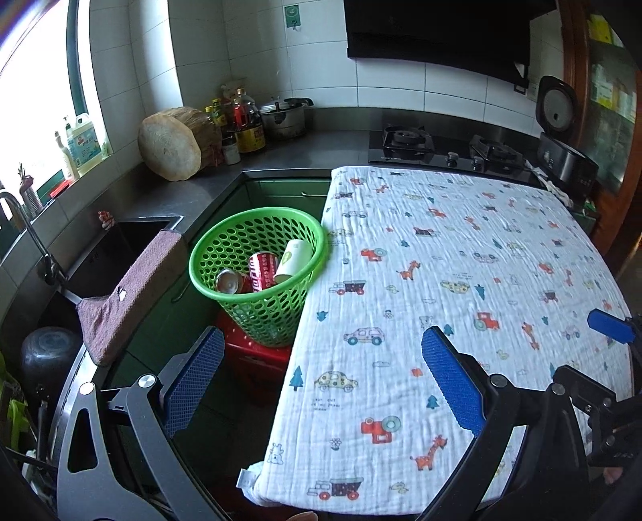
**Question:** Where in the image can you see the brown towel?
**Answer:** (133, 289)

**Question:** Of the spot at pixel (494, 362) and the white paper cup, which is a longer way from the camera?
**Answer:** white paper cup

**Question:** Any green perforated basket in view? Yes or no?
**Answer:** Yes

